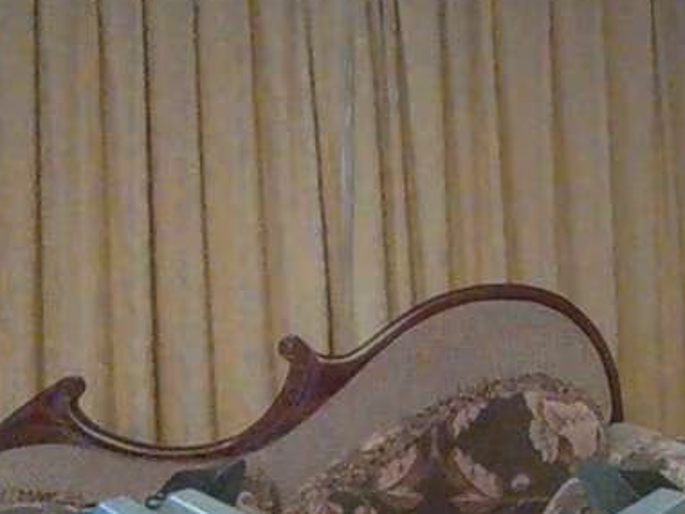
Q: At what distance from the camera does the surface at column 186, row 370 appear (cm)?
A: Roughly 224.4 centimeters.
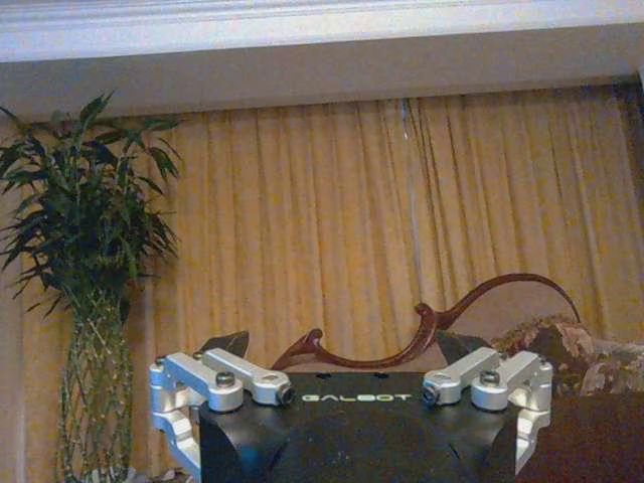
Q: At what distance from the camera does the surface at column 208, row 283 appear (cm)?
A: Roughly 248.2 centimeters.
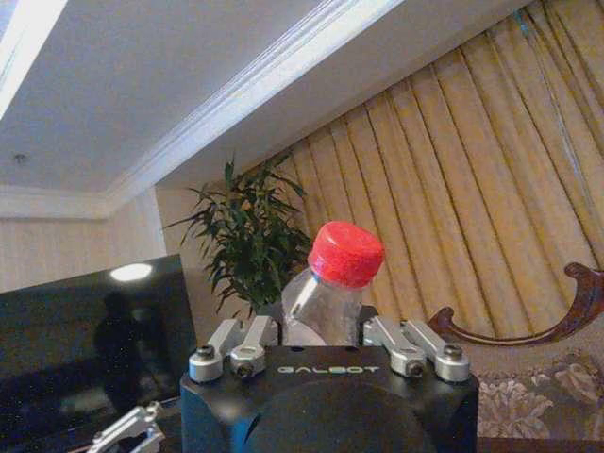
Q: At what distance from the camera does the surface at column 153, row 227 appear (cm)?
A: Roughly 286.2 centimeters.
